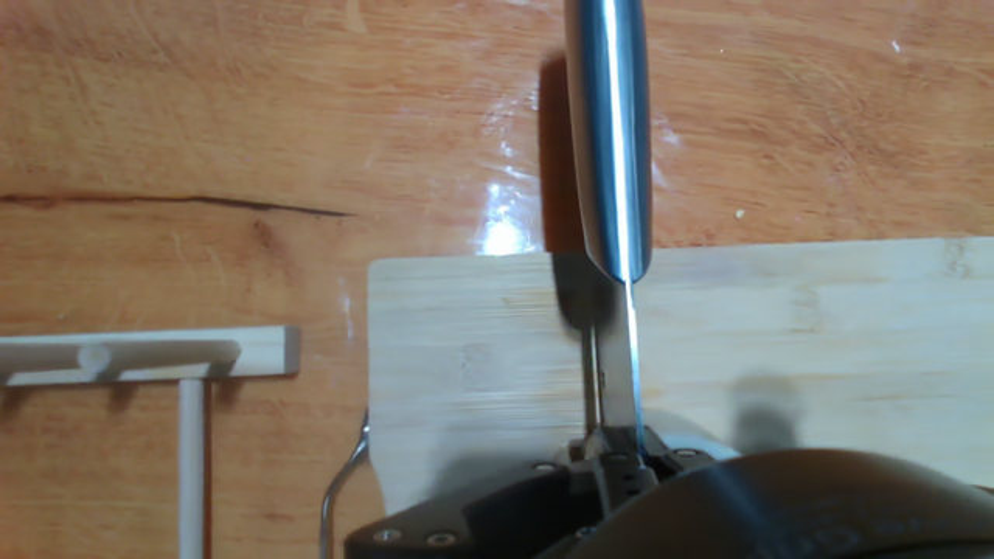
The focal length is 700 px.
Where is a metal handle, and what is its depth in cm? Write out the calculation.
Location: (612, 222)
Edge pixels: (575, 142), (648, 138)
Apparent size = √((648 − 575)² + (142 − 138)²) = 73 px
Actual size ≈ 1.9 cm
Depth = focal length × actual size / apparent size = 700 × 1.9 / 73 = 18.2 cm
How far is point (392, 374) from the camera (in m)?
0.277
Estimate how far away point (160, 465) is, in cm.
28.9
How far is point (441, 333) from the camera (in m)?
0.279
